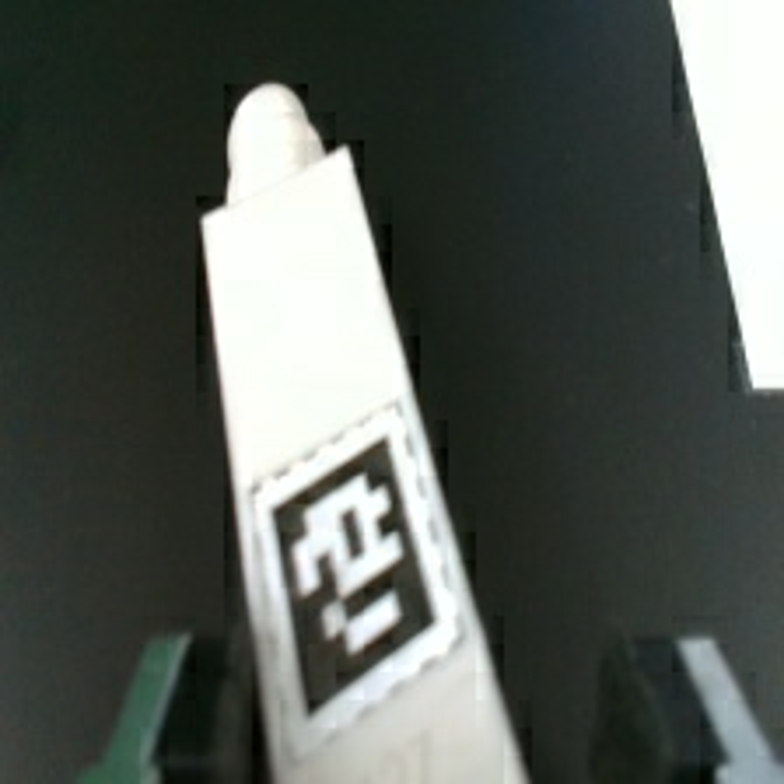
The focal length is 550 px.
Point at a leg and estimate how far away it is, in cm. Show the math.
Pixel: (334, 386)
Opposite edges: (231, 480), (420, 426)
Size in the image = sqrt((420 - 231)**2 + (480 - 426)**2) = 197 px
Physical size ~ 3.1 cm
Depth = focal length * physical size / size in the image = 550 * 3.1 / 197 = 8.7 cm
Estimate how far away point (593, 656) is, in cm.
10.7
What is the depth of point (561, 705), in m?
0.104
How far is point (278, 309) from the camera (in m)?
0.101
